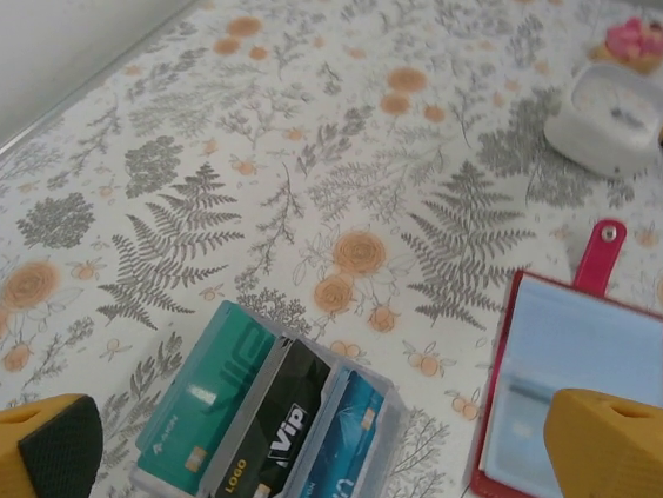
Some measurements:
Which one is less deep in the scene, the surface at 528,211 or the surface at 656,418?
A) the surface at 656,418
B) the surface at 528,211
A)

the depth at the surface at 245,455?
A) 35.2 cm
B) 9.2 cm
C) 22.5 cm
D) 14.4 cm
C)

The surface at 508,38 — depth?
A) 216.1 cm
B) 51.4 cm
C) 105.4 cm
B)

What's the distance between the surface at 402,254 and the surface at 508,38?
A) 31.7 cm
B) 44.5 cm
A)

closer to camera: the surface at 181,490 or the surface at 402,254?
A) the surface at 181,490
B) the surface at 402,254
A)

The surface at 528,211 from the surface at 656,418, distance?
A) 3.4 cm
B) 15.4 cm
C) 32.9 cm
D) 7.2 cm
C)

